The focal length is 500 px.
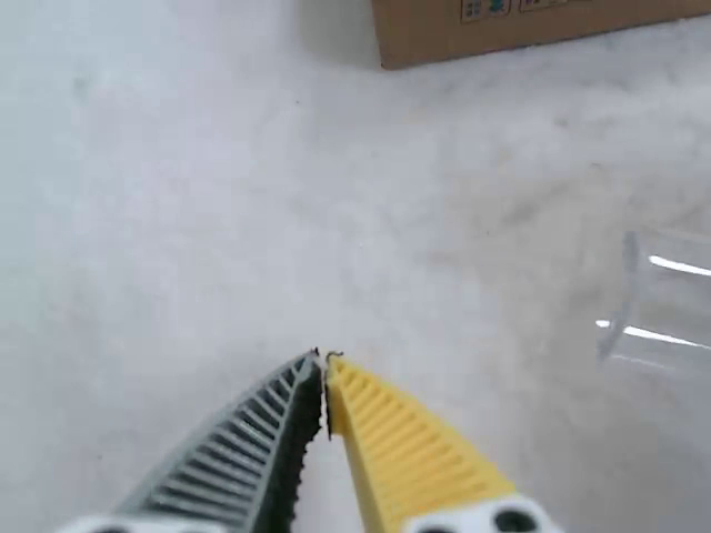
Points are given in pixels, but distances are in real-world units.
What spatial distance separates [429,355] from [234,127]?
0.134 m

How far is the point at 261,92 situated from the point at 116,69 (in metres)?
0.081

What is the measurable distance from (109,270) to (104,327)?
0.079ft

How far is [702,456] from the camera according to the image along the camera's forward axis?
0.492 feet

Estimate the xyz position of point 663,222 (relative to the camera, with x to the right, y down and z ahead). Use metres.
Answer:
(0.110, -0.016, 0.181)

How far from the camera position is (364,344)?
0.583 ft

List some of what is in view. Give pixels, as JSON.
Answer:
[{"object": "clear bottle", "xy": [667, 322]}]

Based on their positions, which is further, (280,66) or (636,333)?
(280,66)

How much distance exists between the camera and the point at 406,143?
21.0 centimetres

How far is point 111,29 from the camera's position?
0.265 meters

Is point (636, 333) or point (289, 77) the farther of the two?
point (289, 77)

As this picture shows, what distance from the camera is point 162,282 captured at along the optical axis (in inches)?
7.83

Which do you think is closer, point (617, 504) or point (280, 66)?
point (617, 504)

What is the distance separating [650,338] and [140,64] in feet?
0.832

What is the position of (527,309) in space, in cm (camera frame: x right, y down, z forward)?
(5.9, 1.5, 17.5)

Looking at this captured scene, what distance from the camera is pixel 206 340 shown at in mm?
186

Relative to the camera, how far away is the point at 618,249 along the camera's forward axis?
0.179 metres

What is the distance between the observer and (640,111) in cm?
20.0
